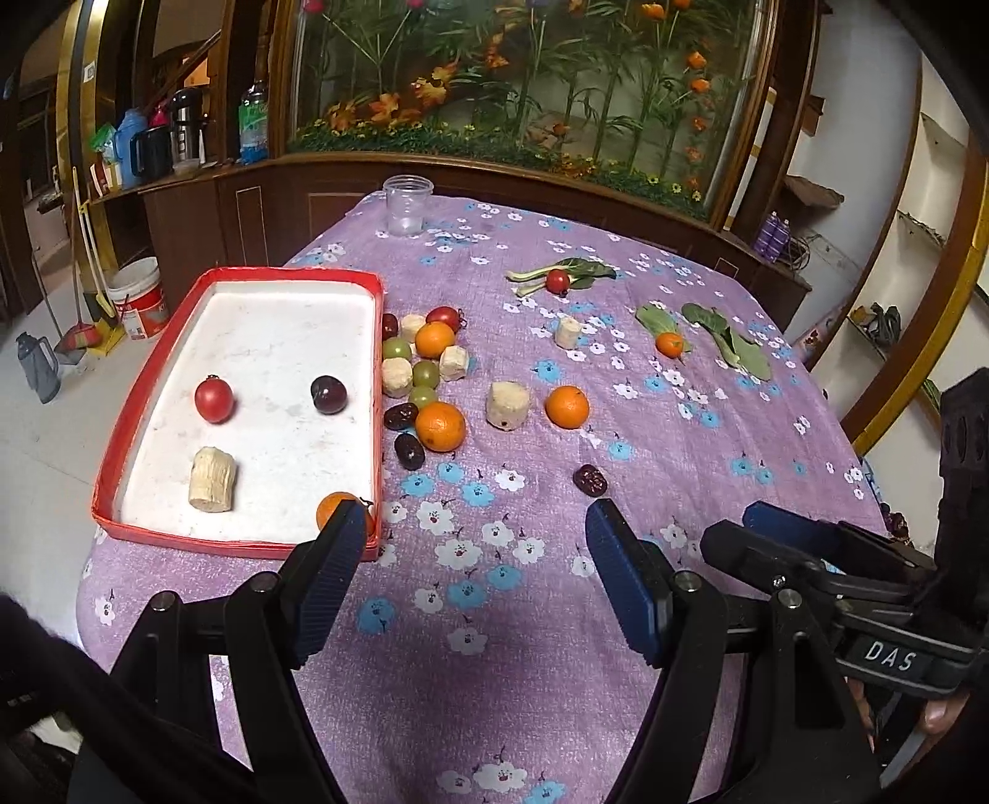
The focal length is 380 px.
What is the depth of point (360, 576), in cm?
20.4
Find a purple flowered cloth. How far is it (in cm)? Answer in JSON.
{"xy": [475, 668], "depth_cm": 17.4}
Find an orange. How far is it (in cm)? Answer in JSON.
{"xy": [568, 409], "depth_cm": 30.0}
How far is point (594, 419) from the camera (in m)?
0.325
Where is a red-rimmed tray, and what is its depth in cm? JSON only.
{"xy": [266, 330], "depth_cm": 32.4}
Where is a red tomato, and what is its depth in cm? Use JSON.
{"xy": [214, 397], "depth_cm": 23.1}
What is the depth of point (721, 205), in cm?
119.3
